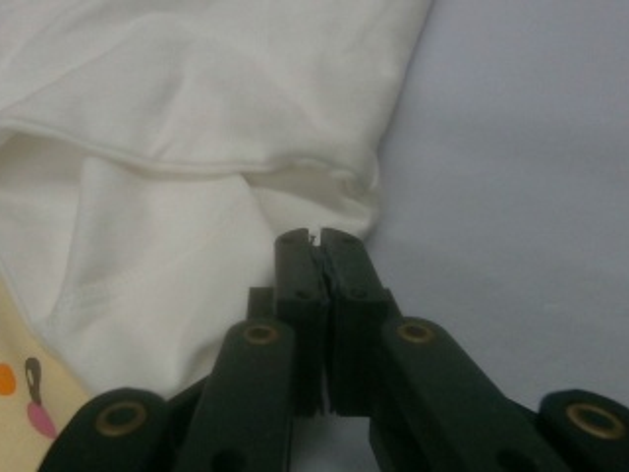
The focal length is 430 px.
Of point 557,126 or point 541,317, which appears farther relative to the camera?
point 557,126

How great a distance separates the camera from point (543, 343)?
11.8cm

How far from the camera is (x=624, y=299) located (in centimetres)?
12.1

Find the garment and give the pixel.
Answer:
[185, 148]

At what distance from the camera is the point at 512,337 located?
119mm

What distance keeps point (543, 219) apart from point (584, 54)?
0.068 m

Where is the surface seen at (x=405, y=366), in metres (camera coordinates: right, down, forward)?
(0.013, 0.019, 0.064)

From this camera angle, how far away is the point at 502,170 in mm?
141

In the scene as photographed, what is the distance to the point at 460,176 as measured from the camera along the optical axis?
0.141 m

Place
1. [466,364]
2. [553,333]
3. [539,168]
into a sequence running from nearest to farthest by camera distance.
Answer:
[466,364]
[553,333]
[539,168]

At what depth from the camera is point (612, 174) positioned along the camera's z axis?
137mm

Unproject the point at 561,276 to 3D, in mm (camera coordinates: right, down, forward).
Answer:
(68, 11, 125)

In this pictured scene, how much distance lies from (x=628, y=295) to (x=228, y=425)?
0.386 ft

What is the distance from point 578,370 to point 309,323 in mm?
80

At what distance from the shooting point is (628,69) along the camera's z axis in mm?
152

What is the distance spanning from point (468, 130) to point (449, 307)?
62mm

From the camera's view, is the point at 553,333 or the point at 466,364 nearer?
the point at 466,364

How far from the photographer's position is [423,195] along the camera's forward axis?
5.51 inches
